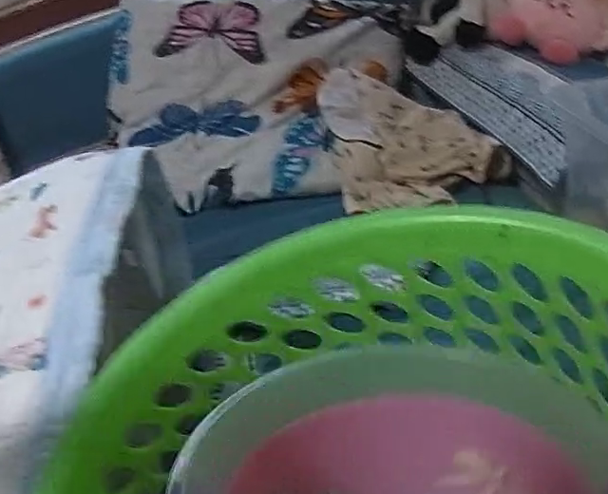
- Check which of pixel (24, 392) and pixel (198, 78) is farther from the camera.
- Pixel (198, 78).
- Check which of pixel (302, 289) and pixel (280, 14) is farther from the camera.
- Pixel (280, 14).
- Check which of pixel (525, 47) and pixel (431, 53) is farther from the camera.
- Pixel (431, 53).
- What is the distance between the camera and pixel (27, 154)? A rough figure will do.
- 1.17 m.
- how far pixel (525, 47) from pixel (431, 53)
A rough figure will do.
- 0.21 m.
